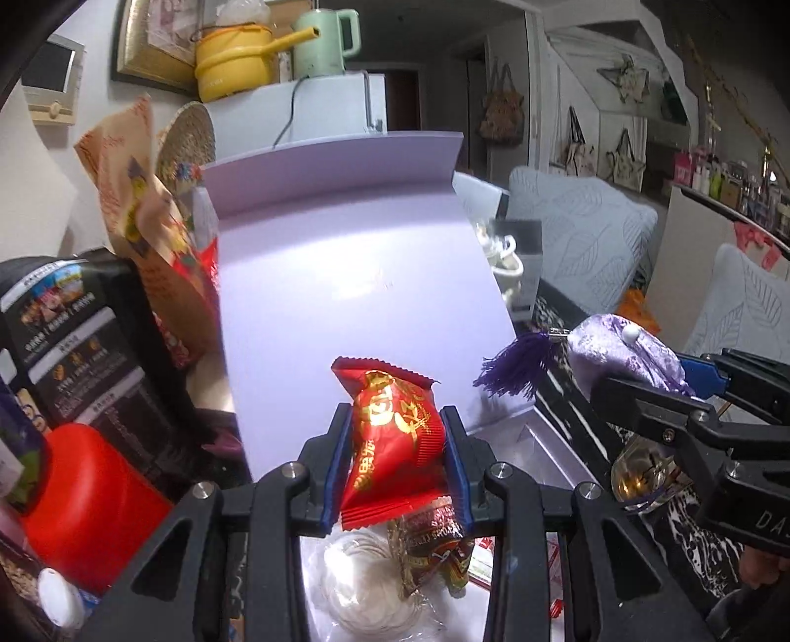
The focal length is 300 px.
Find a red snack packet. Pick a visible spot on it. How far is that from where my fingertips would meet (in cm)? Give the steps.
Where the fingertips would meet: pixel (393, 413), depth ~ 13.1 cm
Red snack packet: pixel (399, 428), depth ~ 9.8 cm
Ahead = object depth - fingertip depth = 9.8 - 13.1 = -3.3 cm
Right of the fingertips ~ 0.2 cm
Down from the fingertips ~ -0.3 cm
Total distance = sqrt(ahead**2 + right**2 + down**2) = sqrt((-3.3)**2 + 0.2**2 + (-0.3)**2) = 3.3 cm
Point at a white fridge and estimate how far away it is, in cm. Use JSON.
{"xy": [330, 105], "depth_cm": 62.9}
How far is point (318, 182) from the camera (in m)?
0.233
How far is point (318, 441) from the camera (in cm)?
9.3
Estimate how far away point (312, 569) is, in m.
0.172
